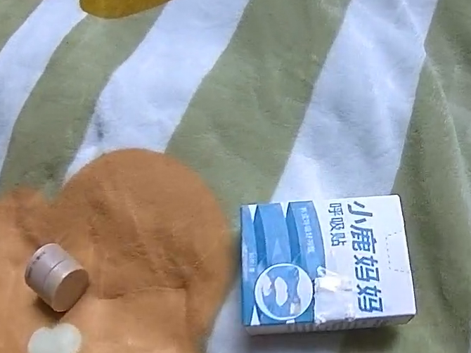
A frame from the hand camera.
What distance is the small beige cylinder seen at 56,277 from the camera at (meters)? -> 0.217
the blue-and-white box seen at 322,264 how wide
Use meters. -> 0.080
what is distance of the blue-and-white box seen at 322,264 to the camera
Use meters. -> 0.203
